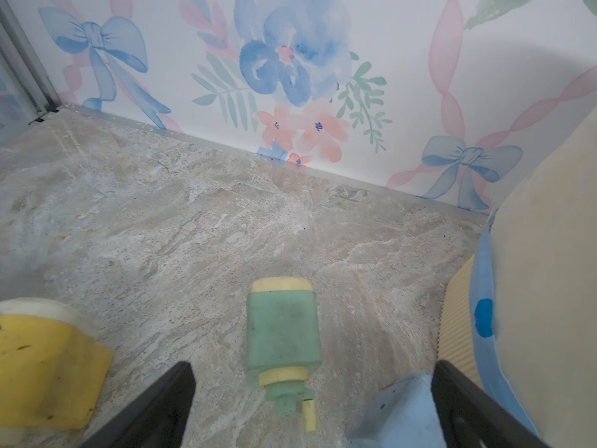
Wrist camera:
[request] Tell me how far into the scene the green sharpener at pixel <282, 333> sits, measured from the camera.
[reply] 17.8 cm
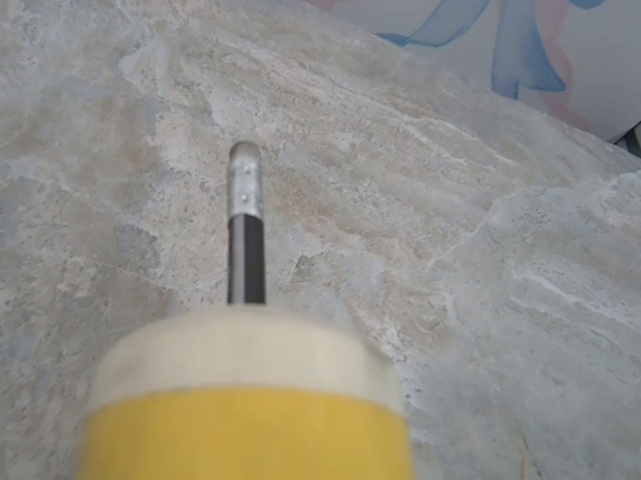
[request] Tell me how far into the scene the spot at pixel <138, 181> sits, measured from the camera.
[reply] 16.5 cm
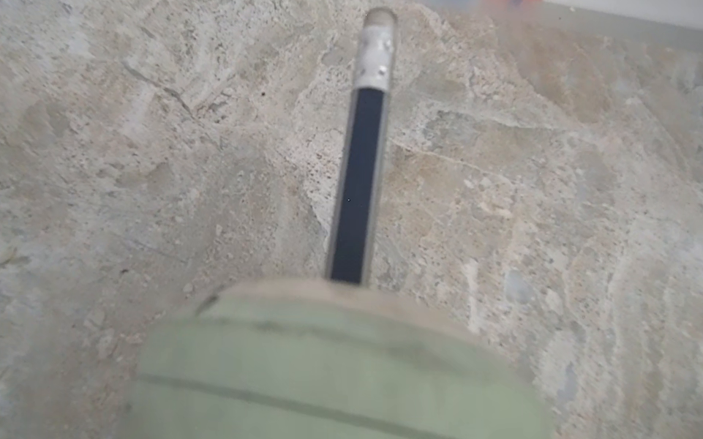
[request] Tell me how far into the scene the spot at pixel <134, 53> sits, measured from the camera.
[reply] 16.4 cm
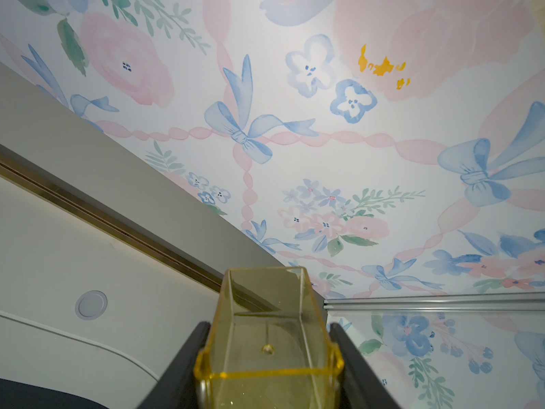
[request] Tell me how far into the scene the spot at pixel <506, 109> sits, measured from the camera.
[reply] 27.9 cm
